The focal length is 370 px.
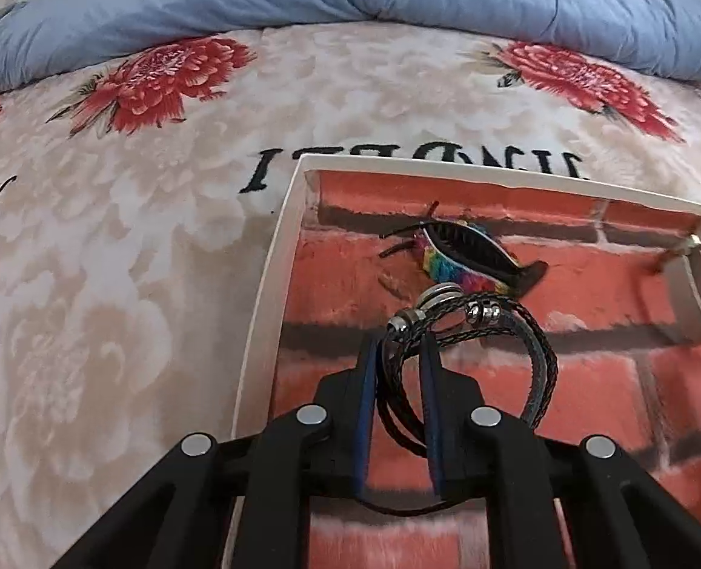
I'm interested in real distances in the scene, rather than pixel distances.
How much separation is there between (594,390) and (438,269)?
10.8cm

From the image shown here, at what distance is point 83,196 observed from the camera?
0.817 feet

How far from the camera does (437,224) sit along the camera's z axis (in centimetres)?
19.8

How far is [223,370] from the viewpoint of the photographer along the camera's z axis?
175 millimetres

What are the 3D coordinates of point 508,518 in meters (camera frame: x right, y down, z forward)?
(0.024, 0.039, 0.048)

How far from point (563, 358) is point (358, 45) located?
0.42m

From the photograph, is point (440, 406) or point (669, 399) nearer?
point (440, 406)

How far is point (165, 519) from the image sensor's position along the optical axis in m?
0.05

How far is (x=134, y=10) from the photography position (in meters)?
0.39

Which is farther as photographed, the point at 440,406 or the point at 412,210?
the point at 412,210

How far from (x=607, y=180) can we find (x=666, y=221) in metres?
0.07

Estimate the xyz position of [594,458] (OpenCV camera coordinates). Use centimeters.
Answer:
(4.6, 3.6, 5.6)

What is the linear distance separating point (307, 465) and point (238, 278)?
152 mm

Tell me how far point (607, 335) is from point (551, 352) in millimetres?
93

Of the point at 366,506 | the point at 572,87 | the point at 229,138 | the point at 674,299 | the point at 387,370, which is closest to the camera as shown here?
the point at 387,370

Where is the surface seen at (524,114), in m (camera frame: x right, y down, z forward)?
(0.166, -0.164, 0.306)

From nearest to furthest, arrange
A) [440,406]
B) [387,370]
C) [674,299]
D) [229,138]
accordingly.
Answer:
[440,406] → [387,370] → [674,299] → [229,138]

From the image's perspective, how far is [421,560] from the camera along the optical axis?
0.12 metres

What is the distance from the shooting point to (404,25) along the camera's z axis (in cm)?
45.7

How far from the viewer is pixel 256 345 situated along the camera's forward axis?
0.15 metres

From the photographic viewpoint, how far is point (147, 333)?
0.18m

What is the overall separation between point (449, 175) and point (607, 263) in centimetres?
12.3

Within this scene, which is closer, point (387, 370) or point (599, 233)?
point (387, 370)
